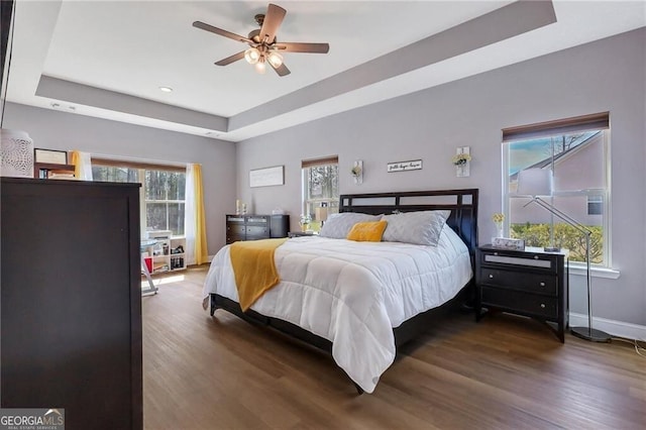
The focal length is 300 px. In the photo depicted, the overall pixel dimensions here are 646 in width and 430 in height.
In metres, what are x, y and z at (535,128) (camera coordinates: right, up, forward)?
(2.22, 0.90, 3.12)

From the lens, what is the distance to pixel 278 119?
5.13 m

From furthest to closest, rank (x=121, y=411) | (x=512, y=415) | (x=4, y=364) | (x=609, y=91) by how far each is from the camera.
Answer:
(x=609, y=91)
(x=512, y=415)
(x=121, y=411)
(x=4, y=364)

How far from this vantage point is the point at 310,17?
278 cm

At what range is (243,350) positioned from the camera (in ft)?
8.14

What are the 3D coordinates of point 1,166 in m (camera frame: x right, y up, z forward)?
(-1.17, 0.18, 1.09)

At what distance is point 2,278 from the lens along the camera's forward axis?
0.93 metres

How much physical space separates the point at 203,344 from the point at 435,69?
11.8 ft

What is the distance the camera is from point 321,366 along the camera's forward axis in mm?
2221

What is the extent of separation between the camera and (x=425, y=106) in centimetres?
386

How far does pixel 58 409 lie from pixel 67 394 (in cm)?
5

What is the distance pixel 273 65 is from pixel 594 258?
3.64 meters

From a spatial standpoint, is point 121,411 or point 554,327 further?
point 554,327

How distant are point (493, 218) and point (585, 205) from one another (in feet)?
2.64

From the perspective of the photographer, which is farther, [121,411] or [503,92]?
[503,92]

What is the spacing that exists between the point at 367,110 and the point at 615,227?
312 cm

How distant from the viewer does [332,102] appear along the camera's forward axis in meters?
4.32

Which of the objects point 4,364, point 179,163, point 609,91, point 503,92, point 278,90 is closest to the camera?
point 4,364

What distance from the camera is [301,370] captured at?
2162 millimetres

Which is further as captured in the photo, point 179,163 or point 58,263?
point 179,163

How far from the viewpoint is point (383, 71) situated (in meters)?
3.54

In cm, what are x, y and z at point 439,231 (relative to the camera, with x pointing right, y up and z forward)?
(118, -17, 303)

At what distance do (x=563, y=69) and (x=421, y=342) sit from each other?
2.96m
